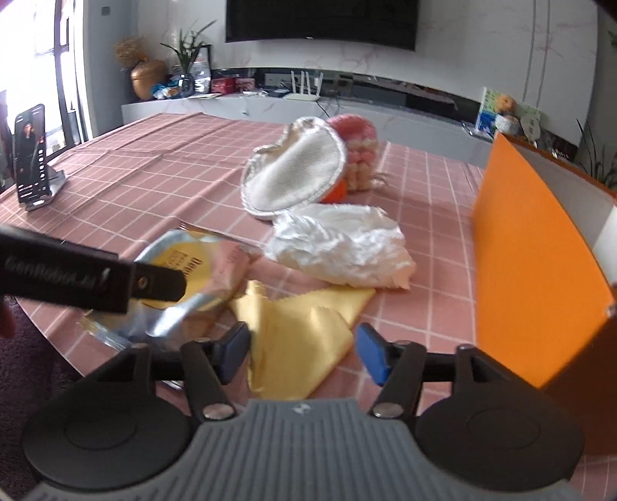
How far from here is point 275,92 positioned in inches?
63.64

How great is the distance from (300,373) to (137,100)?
268.6 centimetres

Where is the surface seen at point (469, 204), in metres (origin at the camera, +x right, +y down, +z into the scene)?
(0.228, -0.075, 0.348)

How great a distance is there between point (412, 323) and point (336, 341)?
0.200 ft

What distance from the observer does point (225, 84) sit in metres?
1.702

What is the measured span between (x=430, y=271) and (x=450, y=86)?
1.633m

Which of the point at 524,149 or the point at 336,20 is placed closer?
the point at 524,149

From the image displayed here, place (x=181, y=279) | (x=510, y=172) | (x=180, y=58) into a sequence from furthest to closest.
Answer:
(x=180, y=58) > (x=510, y=172) > (x=181, y=279)

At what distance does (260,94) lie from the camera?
1592 mm

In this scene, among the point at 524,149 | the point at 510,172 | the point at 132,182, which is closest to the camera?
the point at 510,172

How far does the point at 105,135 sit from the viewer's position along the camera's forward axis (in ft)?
2.030

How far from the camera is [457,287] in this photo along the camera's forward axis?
0.724 feet

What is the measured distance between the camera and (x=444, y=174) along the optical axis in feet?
1.405

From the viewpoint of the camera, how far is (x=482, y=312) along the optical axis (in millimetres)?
187

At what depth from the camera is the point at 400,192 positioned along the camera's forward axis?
1.170 feet

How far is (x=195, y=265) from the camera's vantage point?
0.652 ft

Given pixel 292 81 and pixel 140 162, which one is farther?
pixel 292 81

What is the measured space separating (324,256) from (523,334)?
0.140m

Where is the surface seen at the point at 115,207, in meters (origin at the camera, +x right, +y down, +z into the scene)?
(-0.237, -0.065, 0.305)

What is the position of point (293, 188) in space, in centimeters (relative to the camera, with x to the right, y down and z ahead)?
(-1.0, -7.0, 28.1)

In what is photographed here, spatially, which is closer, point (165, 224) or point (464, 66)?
point (165, 224)

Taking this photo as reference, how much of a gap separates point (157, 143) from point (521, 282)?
2.042 feet

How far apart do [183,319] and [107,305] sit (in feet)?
0.251
